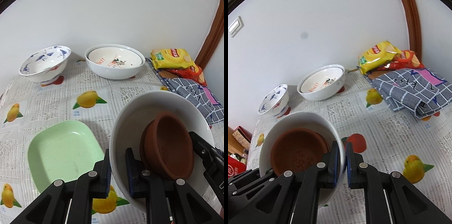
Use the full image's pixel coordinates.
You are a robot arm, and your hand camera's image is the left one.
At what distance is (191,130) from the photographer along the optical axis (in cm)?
11.5

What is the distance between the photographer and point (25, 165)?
177 mm

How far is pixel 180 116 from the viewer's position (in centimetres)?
12.1

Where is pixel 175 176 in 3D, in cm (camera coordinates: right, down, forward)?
(5.0, 5.0, 6.8)

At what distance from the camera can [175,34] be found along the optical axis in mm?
372

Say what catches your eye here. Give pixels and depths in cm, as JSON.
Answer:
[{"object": "tabletop", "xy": [50, 109], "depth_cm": 26.6}]

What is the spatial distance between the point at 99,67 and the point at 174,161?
27.4 cm

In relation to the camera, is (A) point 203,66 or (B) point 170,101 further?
(A) point 203,66

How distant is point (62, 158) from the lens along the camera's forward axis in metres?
0.19

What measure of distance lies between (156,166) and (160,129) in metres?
0.05

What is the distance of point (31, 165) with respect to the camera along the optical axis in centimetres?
15.3

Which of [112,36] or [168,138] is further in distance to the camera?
[112,36]

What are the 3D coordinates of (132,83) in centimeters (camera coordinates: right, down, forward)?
(6.6, -9.2, 34.9)

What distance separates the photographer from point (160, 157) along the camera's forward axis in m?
0.07

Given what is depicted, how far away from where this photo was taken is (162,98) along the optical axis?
0.375ft

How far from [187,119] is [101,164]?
0.11 meters

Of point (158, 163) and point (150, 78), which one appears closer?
point (158, 163)

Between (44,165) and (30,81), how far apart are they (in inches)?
12.22
